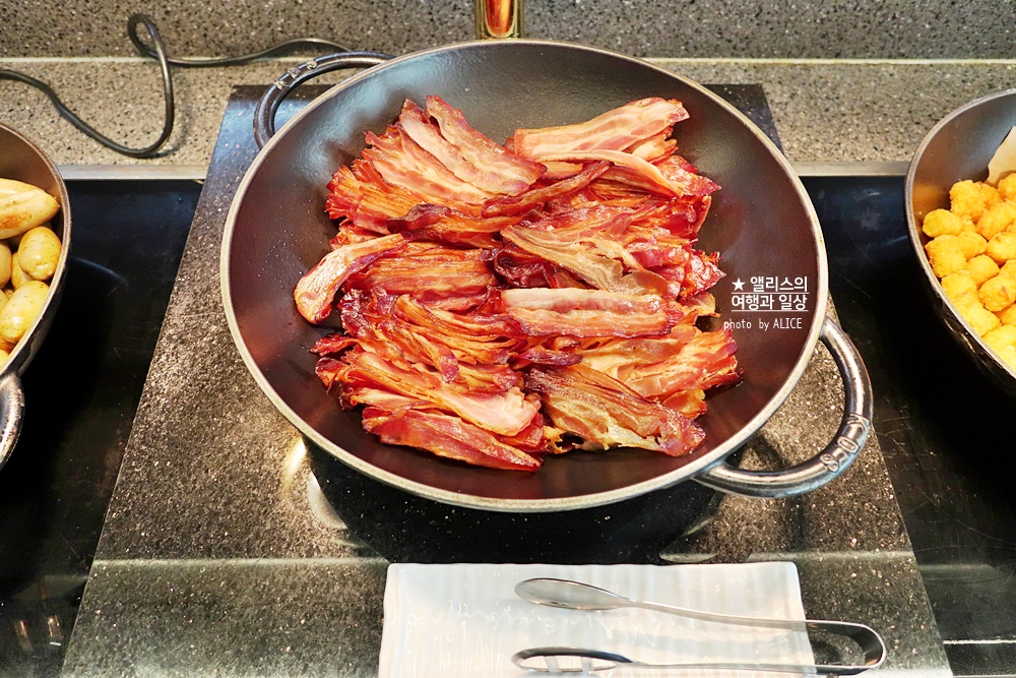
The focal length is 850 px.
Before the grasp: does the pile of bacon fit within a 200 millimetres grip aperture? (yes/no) No.
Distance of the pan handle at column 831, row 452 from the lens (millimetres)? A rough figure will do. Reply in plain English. The depth is 477 millimetres.
